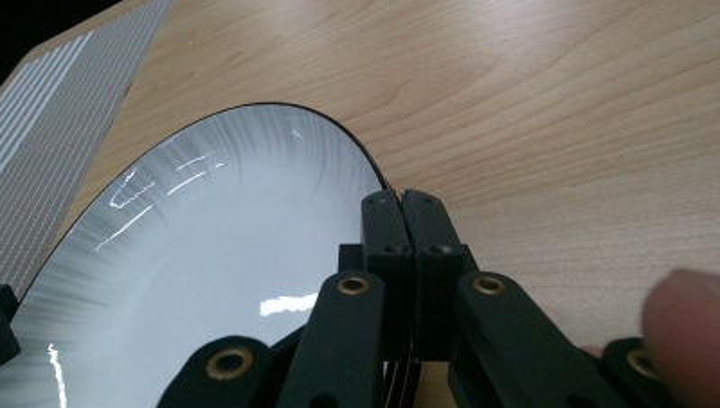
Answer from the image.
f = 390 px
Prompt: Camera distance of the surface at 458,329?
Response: about 75 mm

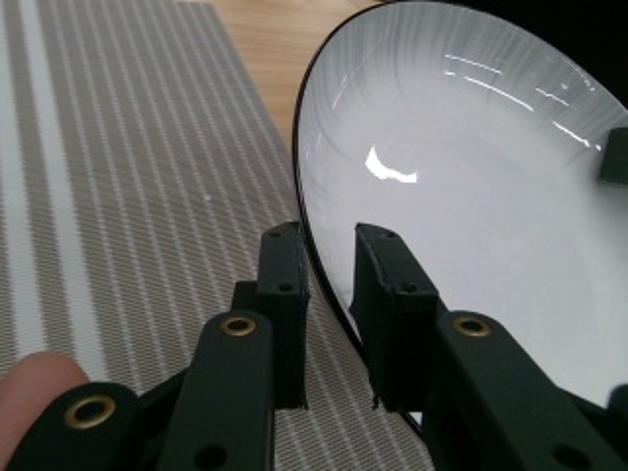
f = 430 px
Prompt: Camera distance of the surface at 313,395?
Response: about 226 mm

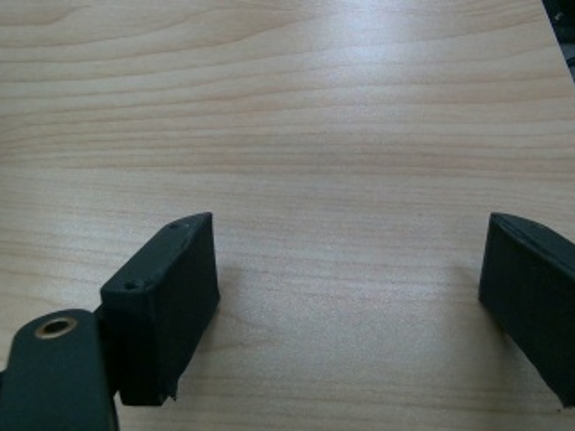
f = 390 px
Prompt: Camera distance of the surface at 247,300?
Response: about 106 mm

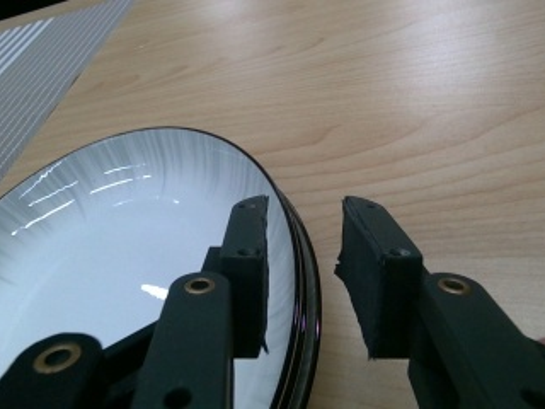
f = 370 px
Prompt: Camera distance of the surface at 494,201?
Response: about 158 mm

